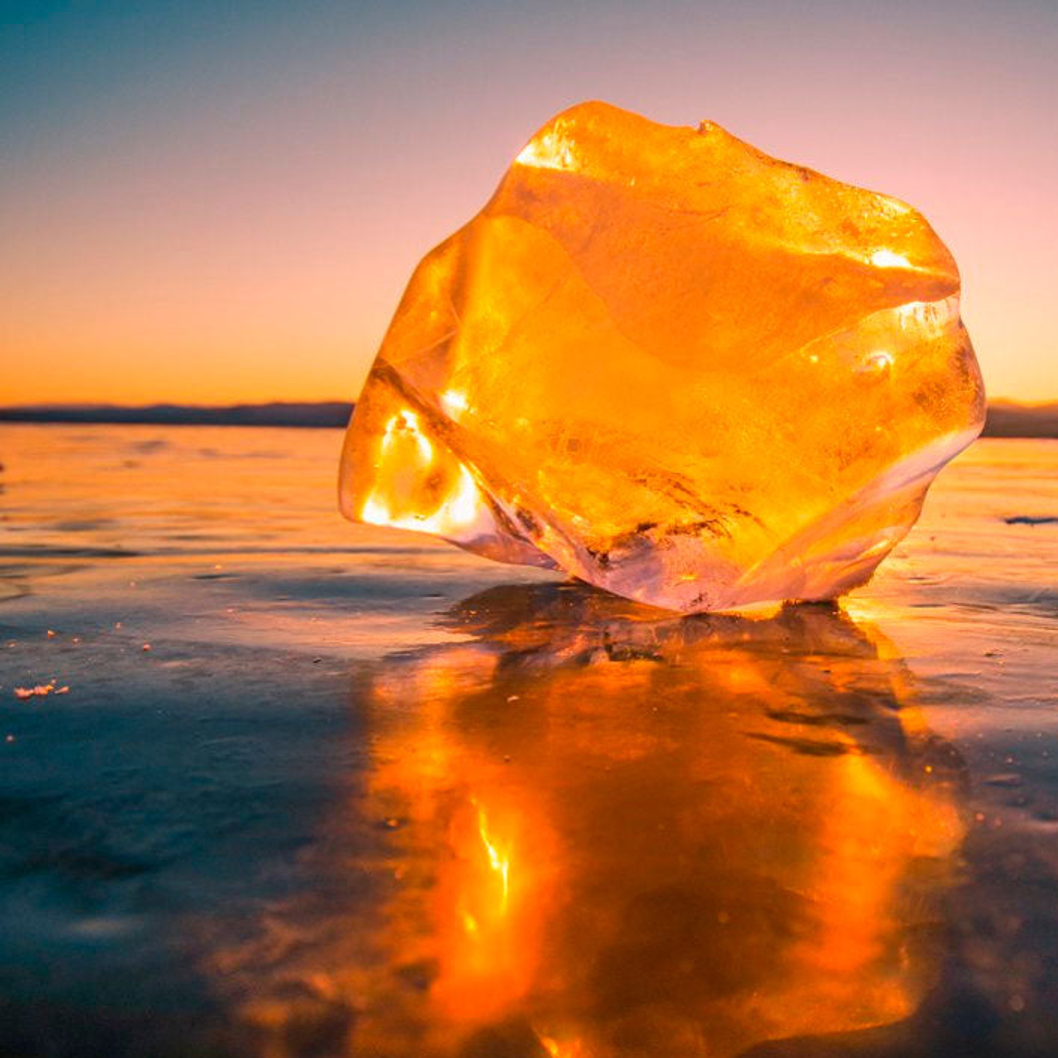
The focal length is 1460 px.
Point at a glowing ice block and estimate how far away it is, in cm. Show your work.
Location: (669, 374)
Edge pixels: (367, 388), (971, 355)
Size in the image = √((971 - 367)² + (388 - 355)²) = 605 px
Physical size ≈ 31.0 cm
Depth = focal length × physical size / size in the image = 1460 × 31.0 / 605 = 74.8 cm
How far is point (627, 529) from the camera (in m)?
0.762
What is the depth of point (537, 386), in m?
0.749
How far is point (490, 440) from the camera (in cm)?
76.7
